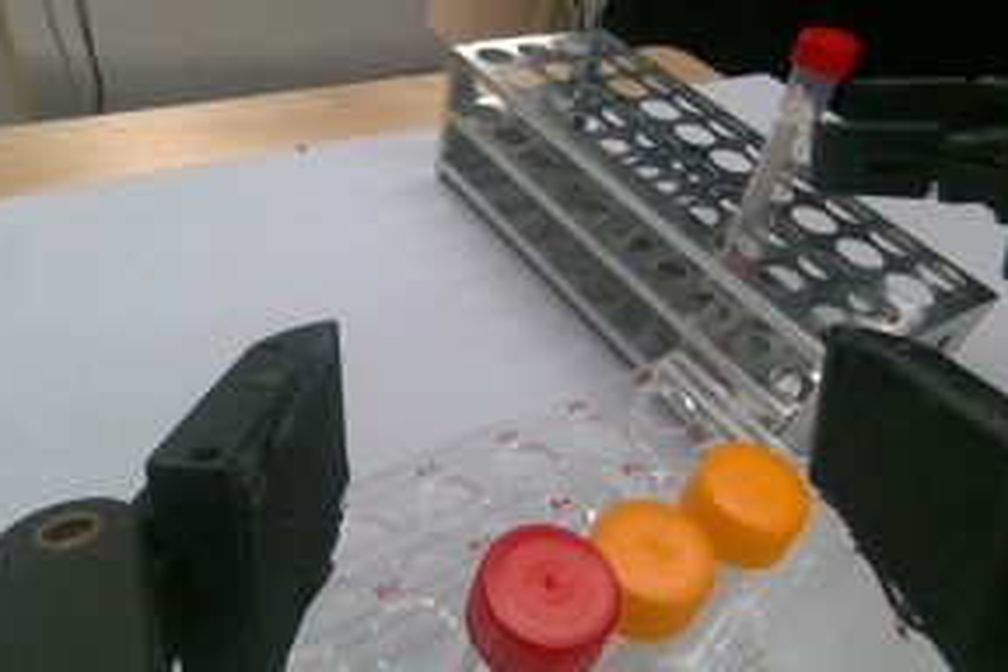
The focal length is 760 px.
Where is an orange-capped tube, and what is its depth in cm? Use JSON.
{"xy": [747, 498], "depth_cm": 13.0}
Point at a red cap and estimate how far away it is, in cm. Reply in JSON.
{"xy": [544, 596], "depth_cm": 10.5}
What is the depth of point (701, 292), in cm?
28.7
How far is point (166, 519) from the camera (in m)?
0.07
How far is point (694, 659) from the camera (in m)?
0.17
